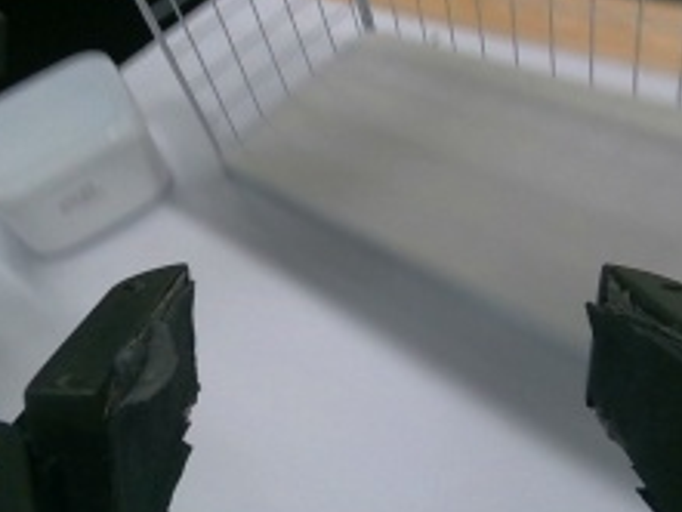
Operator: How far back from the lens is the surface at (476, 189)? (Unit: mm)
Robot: 364 millimeters.
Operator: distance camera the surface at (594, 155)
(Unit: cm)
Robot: 35.6 centimeters.
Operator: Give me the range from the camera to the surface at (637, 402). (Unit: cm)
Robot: 8.9 centimeters.
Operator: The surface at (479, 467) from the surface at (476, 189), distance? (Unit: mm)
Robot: 152 millimeters.
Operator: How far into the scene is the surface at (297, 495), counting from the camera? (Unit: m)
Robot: 0.290 meters.
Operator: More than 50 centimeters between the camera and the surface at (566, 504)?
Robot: No.
